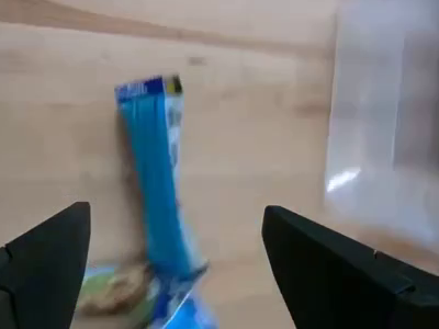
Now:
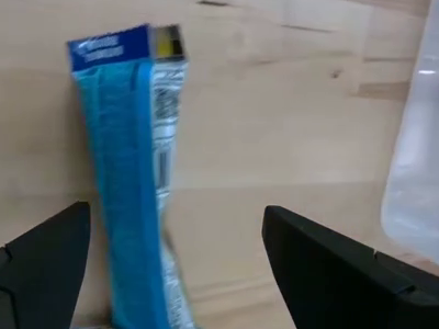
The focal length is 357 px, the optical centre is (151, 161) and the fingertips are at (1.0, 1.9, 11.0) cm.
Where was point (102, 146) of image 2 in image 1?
[138, 146]
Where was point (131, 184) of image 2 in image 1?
[156, 166]
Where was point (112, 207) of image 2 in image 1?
[146, 181]
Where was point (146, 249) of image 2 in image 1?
[168, 208]
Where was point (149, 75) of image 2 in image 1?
[164, 103]
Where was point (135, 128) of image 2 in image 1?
[157, 135]
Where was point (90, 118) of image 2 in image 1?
[130, 130]
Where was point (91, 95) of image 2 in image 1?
[131, 117]
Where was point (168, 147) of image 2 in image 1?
[177, 143]
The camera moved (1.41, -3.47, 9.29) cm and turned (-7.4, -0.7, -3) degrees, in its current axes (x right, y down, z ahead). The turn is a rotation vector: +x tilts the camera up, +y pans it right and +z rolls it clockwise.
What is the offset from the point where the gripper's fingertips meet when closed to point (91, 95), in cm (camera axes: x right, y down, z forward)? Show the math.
In image 1: (131, 117)
Lens distortion: small
Corrected for the turn = (131, 117) rotated by (7.4, 0.7, 3) degrees = (139, 68)
Disparity in x = 139 - 91 = 48 px
Pixels from centre = 139 - 151 = -12 px
Depth = (focal length * move right - pixels from centre * move ahead) / disparity = (357 * 1.41 - (-12) * 9.29) / 48 = (503.37 - (-111.48)) / 48 = 614.85 / 48 = 12.8 cm
Right of the camera = (x - centre x) * depth / focal length = (91 - 151) * 12.8 / 357 = -2.2 cm
Down from the camera = (y - centre y) * depth / focal length = (95 - 161) * 12.8 / 357 = -2.4 cm
From the fingertips = (right, down, depth) - fingertips = (-2.2, -2.4, 12.8) - (1.0, 1.9, 11.0) = (-3.2, -4.3, 1.8) cm
Between the fingers? no
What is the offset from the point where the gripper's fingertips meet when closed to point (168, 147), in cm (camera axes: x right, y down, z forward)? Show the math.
In image 1: (177, 143)
Lens distortion: small
Corrected for the turn = (177, 143) rotated by (7.4, 0.7, 3) degrees = (184, 98)
Disparity in y = 98 - 147 = -49 px
Pixels from centre = 98 - 161 = -63 px
Depth = (focal length * move down - pixels from centre * move ahead) / disparity = (357 * (-3.47) - (-63) * 9.29) / (-49) = (-1238.79 - (-585.27)) / (-49) = -653.52 / (-49) = 13.3 cm
Right of the camera = (x - centre x) * depth / focal length = (168 - 151) * 13.3 / 357 = 0.6 cm
Down from the camera = (y - centre y) * depth / focal length = (147 - 161) * 13.3 / 357 = -0.5 cm
From the fingertips = (right, down, depth) - fingertips = (0.6, -0.5, 13.3) - (1.0, 1.9, 11.0) = (-0.4, -2.4, 2.3) cm
Between the fingers? no
